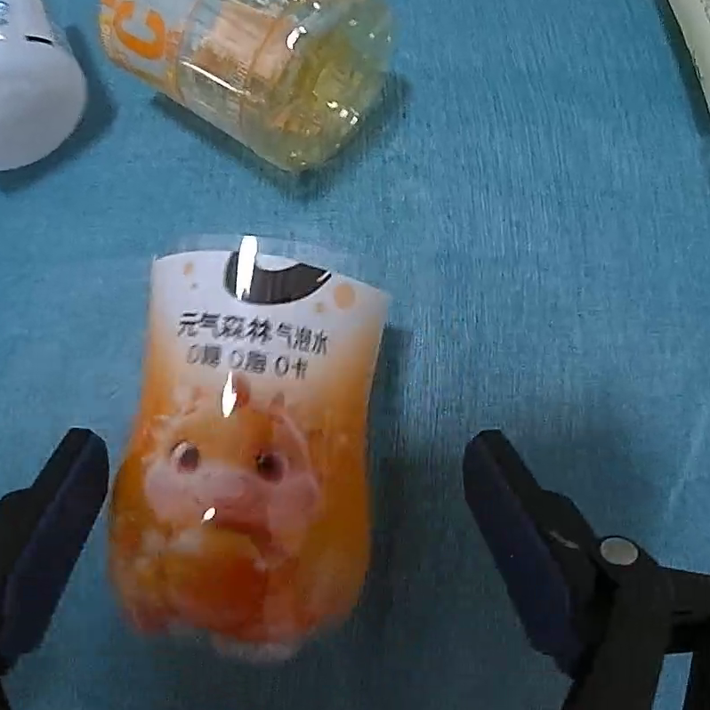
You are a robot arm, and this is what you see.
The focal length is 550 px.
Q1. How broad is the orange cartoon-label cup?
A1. 2.0 inches

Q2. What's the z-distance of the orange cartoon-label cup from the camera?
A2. 4.0 inches

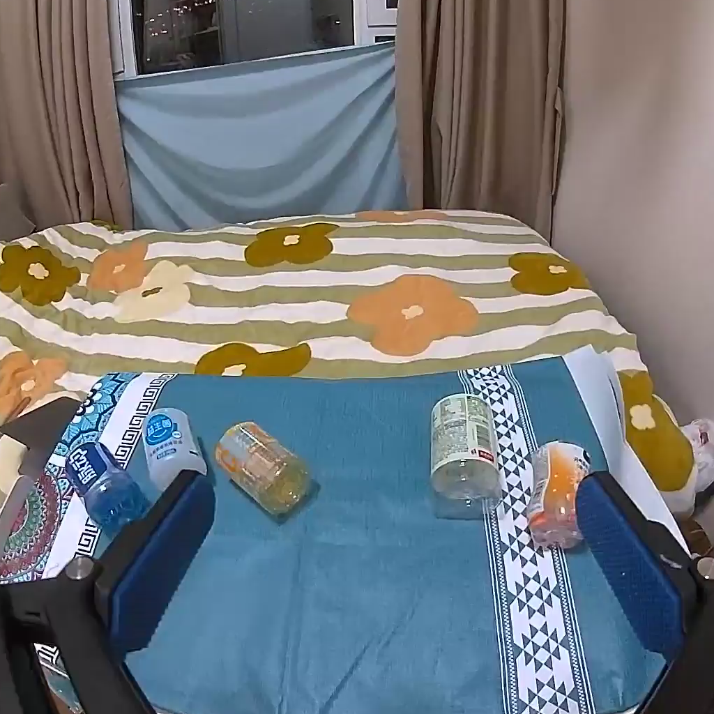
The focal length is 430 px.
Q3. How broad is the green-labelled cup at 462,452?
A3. 2.3 inches

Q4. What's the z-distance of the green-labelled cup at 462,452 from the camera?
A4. 14.2 inches

